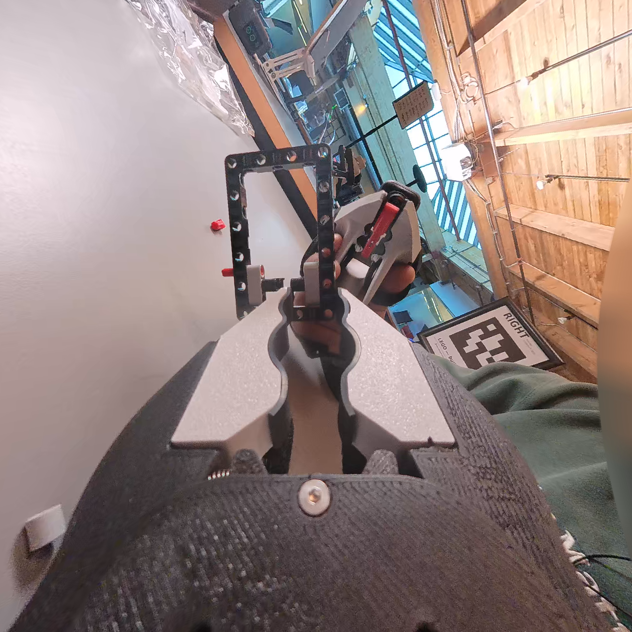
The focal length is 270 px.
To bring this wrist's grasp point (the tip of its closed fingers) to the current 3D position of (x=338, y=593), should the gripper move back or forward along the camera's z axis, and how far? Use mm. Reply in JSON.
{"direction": "back", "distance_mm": 113}

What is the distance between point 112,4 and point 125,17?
0.62 inches

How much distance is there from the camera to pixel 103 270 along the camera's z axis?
0.131 m

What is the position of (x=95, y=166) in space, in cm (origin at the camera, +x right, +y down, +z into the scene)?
(-12.9, -8.8, 15.6)

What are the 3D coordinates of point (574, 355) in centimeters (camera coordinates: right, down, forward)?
(426.5, 65.0, 437.9)

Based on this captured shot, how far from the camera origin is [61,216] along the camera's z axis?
0.124m

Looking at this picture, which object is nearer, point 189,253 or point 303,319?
point 303,319

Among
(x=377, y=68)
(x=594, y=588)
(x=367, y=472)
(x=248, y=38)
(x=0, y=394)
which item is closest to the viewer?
(x=367, y=472)

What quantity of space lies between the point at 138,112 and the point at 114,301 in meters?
0.192

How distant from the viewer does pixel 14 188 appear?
4.39 inches

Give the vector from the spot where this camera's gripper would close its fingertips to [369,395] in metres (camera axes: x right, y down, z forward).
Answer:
(0.015, 0.037, -0.077)

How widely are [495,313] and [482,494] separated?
3.197 ft

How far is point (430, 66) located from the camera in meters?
4.277

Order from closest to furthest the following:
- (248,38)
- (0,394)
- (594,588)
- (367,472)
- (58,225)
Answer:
(367,472)
(0,394)
(58,225)
(594,588)
(248,38)

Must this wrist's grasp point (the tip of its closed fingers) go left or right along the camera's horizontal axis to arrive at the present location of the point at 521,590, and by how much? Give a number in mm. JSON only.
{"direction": "right", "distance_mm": 31}

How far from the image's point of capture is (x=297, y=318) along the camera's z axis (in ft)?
0.476

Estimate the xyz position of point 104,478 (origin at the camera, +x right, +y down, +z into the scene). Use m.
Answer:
(-0.045, 0.034, 0.056)

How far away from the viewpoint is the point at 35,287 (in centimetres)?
10.3

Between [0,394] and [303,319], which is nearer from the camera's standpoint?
[0,394]

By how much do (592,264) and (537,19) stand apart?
2928 mm

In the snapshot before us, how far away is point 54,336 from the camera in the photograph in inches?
3.99

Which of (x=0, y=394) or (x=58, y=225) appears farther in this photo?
(x=58, y=225)

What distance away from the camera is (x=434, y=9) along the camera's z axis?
12.064ft

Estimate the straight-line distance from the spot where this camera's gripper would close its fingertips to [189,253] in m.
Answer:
0.111

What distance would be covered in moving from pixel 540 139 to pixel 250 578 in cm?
466.0

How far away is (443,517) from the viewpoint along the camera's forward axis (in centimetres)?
4.8

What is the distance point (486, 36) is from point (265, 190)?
4846 millimetres
